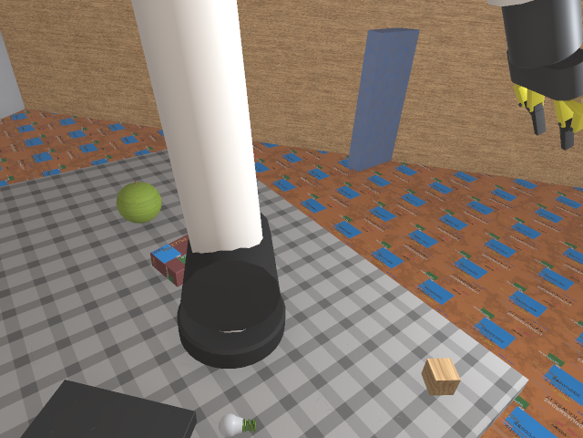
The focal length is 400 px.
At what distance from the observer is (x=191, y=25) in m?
0.304

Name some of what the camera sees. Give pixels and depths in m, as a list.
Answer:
- block [440,377]: 0.473 m
- bulb [235,425]: 0.423 m

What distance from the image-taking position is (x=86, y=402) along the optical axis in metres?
0.429

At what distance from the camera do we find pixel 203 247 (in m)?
0.431

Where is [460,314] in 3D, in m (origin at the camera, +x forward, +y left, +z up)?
(1.870, -0.786, -0.443)

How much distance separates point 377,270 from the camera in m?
0.671

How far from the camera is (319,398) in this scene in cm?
47.4

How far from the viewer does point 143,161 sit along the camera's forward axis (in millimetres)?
946

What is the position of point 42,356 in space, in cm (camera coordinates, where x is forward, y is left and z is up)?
(49.9, 30.9, -17.0)

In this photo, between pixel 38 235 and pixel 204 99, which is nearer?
pixel 204 99

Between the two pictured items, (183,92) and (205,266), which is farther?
(205,266)

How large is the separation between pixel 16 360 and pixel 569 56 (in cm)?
68.7

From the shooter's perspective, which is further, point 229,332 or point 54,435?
point 229,332

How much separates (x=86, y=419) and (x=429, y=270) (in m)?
1.944

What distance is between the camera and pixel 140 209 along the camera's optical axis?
0.700 metres

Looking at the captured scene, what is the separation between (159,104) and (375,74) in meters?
2.501

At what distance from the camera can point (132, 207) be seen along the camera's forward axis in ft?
2.285

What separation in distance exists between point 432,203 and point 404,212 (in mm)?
259
